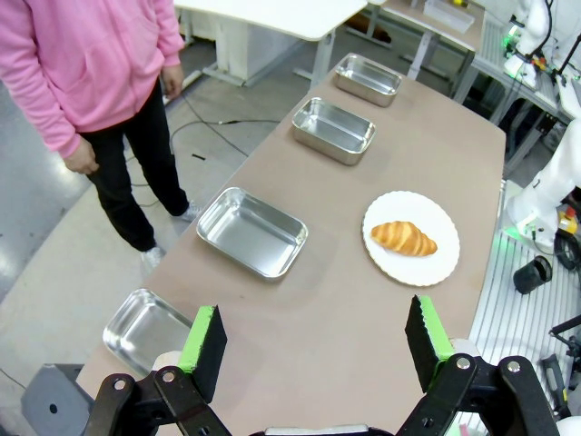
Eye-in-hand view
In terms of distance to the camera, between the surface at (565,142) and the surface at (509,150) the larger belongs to the surface at (509,150).
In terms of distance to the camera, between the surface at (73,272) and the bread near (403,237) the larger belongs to the surface at (73,272).
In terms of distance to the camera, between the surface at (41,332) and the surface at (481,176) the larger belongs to the surface at (41,332).
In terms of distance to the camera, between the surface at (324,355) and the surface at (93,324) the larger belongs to the surface at (93,324).
